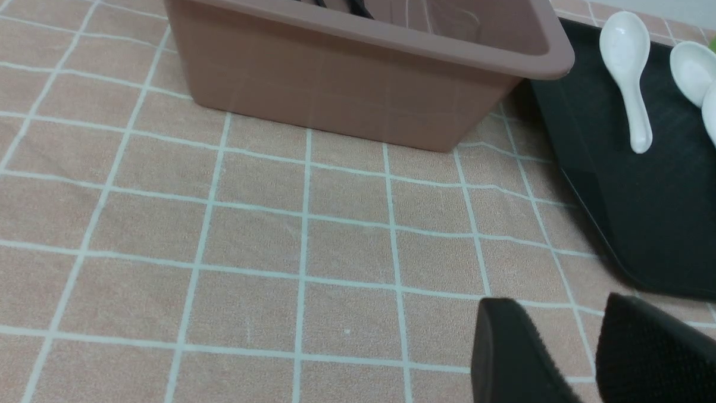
Input: Is the spot at pixel (83,185) nearer than 14 cm to the camera or not?
a) No
b) Yes
Output: a)
Input: Identify the one closer to the camera: the spot at pixel (58,340) or the spot at pixel (605,125).
a) the spot at pixel (58,340)
b) the spot at pixel (605,125)
Output: a)
Input: Along the viewing direction, how far away is the spot at pixel (321,391)?
a) 24.3 cm
b) 257.4 cm
c) 53.4 cm
d) 117.2 cm
Output: a)
Input: Give me the difference in range between the spot at pixel (93,171) and the spot at pixel (506,333), the first being farther.
a) 105.0 cm
b) 33.1 cm
c) 18.6 cm
d) 59.0 cm
Output: c)
Input: If I drew a straight line from the spot at pixel (321,391) to the spot at pixel (58,340), how long would it be?
a) 11.4 cm
b) 6.0 cm
Output: a)
Input: How far into the scene is the spot at pixel (369,303), counting from the camera?
a) 27.9 cm
b) 59.0 cm
Output: a)
